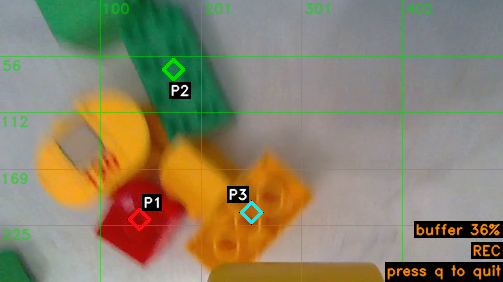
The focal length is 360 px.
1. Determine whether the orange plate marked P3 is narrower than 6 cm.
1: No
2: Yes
2: Yes
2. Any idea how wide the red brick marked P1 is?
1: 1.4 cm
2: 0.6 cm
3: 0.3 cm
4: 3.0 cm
4: 3.0 cm
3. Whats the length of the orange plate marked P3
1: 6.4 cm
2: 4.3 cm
1: 6.4 cm
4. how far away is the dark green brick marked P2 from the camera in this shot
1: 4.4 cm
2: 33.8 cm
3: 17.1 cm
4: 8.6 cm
3: 17.1 cm
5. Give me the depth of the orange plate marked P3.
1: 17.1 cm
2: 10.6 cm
1: 17.1 cm
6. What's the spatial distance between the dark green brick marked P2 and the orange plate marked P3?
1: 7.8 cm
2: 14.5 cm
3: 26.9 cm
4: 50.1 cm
1: 7.8 cm
